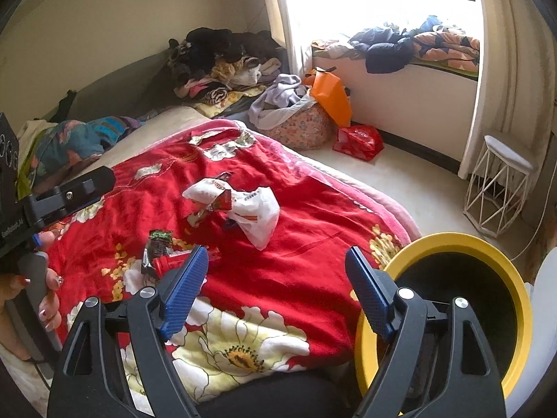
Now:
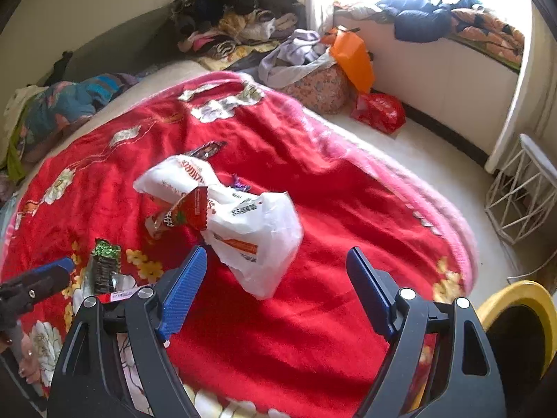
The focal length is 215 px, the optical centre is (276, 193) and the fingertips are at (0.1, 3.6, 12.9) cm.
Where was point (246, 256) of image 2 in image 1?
[252, 219]
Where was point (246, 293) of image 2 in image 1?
[250, 249]
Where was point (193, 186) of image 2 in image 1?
[222, 191]
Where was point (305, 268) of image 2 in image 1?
[285, 233]
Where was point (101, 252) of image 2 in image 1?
[158, 235]
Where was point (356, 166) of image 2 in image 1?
[315, 179]
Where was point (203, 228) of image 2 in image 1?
[230, 209]
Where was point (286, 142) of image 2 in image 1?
[272, 170]
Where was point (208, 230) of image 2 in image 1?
[232, 211]
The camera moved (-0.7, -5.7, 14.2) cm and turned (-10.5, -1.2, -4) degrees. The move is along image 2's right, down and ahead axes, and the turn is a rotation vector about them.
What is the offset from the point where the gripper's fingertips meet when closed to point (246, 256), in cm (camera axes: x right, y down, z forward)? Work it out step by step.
In image 1: (252, 219)
Lens distortion: small
Without the rotation = (252, 219) rotated by (10.5, 1.2, 4) degrees = (256, 178)
Disparity in y = 178 − 256 = -78 px
Pixels from centre = 178 − 193 = -15 px
Depth = (focal length × move down − pixels from centre × move ahead) / disparity = (215 × (-5.7) − (-15) × 14.2) / (-78) = (-1225.5 − (-213)) / (-78) = -1012.5 / (-78) = 13.0 cm
Right of the camera ≈ -1.9 cm
Down from the camera ≈ 4.0 cm
From the fingertips = (right, down, depth) − fingertips = (-1.9, 4.0, 13.0) − (0.1, 3.6, 12.9) = (-2.0, 0.4, 0.1) cm
Between the fingers? maybe
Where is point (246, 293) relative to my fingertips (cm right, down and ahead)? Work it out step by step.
In image 1: (250, 249)
Lens distortion: small
Without the rotation = (250, 249) rotated by (10.5, 1.2, 4) degrees = (253, 207)
Disparity in y = 207 − 293 = -86 px
Pixels from centre = 207 − 193 = 14 px
Depth = (focal length × move down − pixels from centre × move ahead) / disparity = (215 × (-5.7) − 14 × 14.2) / (-86) = (-1225.5 − 198.8) / (-86) = -1424.3 / (-86) = 16.6 cm
Right of the camera ≈ -2.6 cm
Down from the camera ≈ 8.4 cm
From the fingertips = (right, down, depth) − fingertips = (-2.6, 8.4, 16.6) − (0.1, 3.6, 12.9) = (-2.7, 4.8, 3.7) cm
Between the fingers? no
